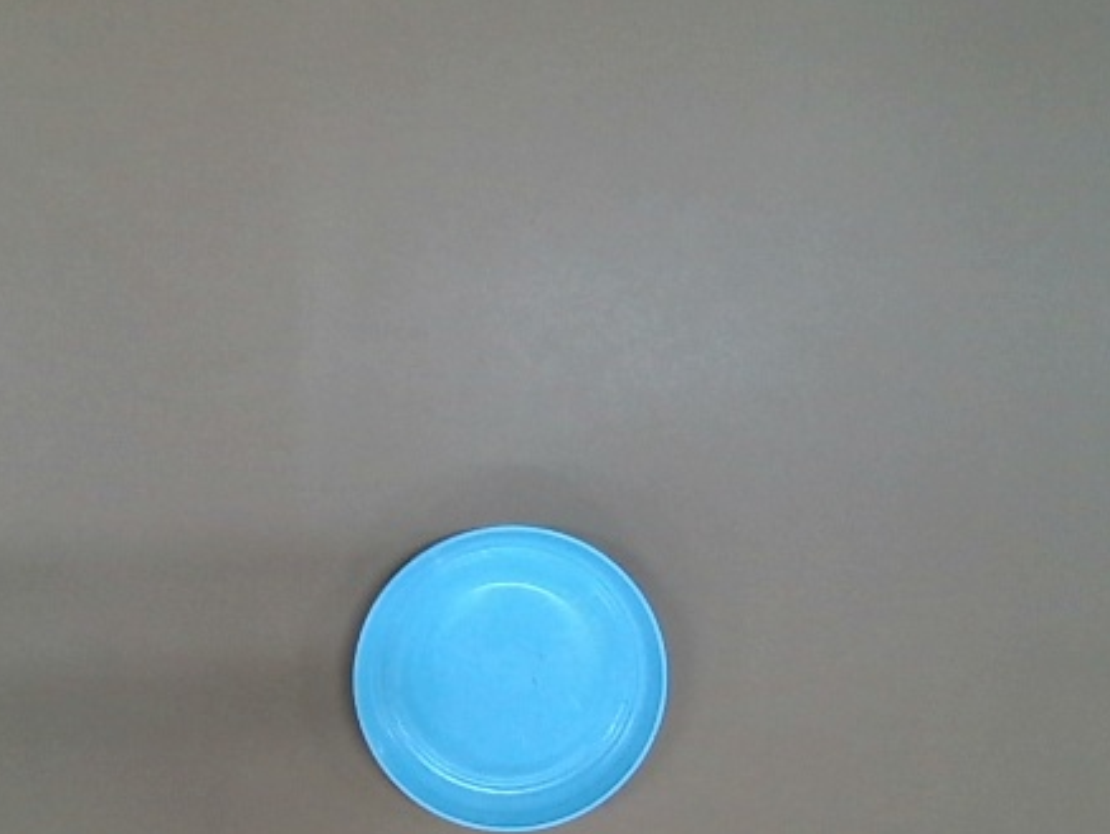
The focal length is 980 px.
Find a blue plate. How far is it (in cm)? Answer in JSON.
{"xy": [513, 678], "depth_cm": 63.4}
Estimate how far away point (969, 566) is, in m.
0.63
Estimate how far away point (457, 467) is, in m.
0.63
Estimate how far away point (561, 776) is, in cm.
63.3
